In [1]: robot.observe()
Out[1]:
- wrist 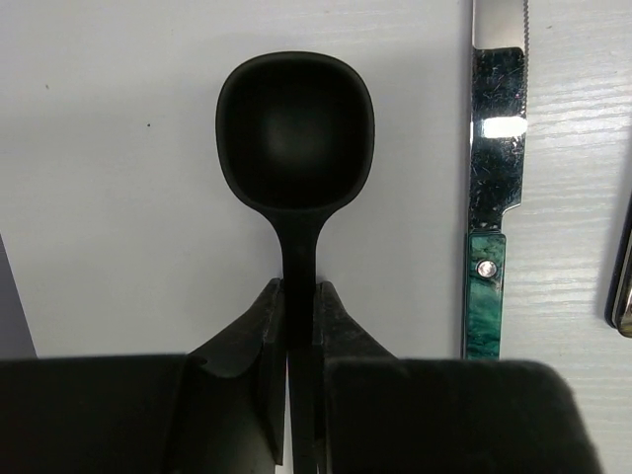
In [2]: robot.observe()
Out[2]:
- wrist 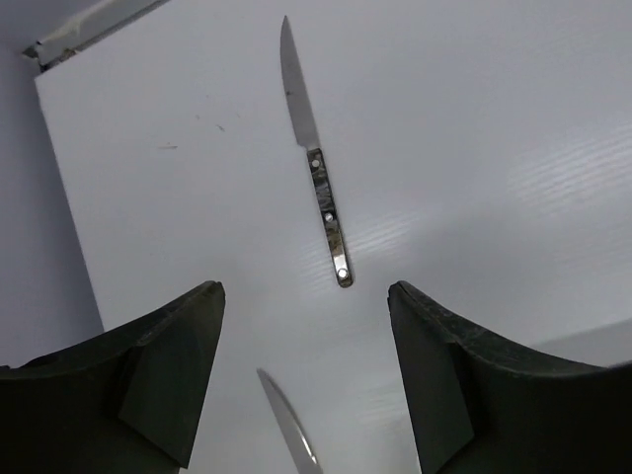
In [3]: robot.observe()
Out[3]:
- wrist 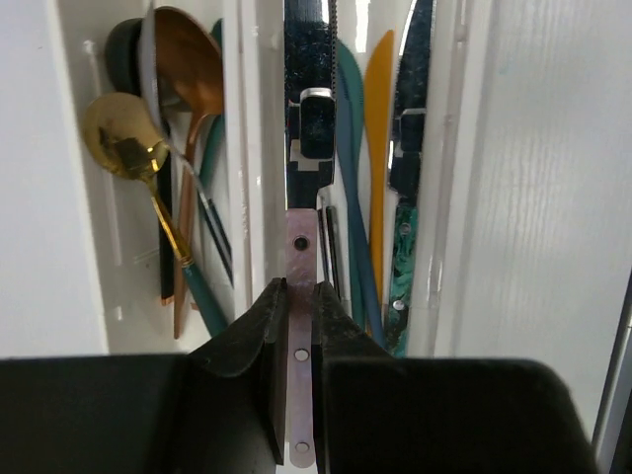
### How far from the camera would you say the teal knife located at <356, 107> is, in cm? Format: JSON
{"value_cm": 20.4}

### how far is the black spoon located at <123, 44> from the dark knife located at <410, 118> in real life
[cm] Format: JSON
{"value_cm": 14.7}

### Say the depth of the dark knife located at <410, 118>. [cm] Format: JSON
{"value_cm": 19.9}

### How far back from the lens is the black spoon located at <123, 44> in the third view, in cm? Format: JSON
{"value_cm": 18.8}

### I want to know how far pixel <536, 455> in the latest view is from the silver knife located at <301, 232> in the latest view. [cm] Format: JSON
{"value_cm": 10.7}

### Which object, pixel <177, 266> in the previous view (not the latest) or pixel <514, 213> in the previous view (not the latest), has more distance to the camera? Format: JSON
{"value": "pixel <177, 266> in the previous view (not the latest)"}

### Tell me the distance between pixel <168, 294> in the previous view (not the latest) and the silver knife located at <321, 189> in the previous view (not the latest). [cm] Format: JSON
{"value_cm": 17.4}

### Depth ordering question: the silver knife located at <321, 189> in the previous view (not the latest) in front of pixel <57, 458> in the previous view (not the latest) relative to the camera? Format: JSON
{"value": false}

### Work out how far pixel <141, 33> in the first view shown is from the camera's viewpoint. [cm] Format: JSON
{"value_cm": 13.3}

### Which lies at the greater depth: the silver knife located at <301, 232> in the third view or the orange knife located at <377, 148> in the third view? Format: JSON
{"value": "orange knife"}

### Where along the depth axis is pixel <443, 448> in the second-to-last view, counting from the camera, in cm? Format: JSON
{"value_cm": 8.3}

